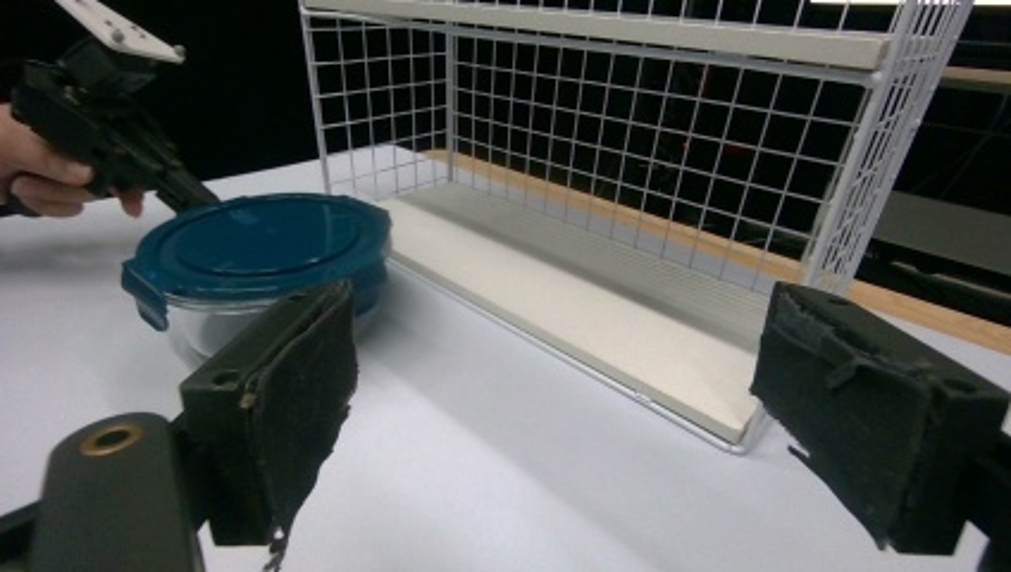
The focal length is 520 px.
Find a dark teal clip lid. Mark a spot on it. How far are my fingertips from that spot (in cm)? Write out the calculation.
Where the fingertips would meet: at (545, 325), depth ≈ 11.2 cm
Dark teal clip lid: at (256, 251), depth ≈ 31.2 cm
Forward = object depth − fingertip depth = 31.2 − 11.2 = 20.0 cm
Right of the fingertips ≈ -15.8 cm
Down from the fingertips ≈ -3.0 cm
Total distance = √(forward² + right² + down²) = √(20.0² + (-15.8)² + (-3.0)²) = 25.7 cm
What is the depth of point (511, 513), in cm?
23.6
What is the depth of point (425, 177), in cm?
63.8
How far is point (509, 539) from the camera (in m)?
0.22
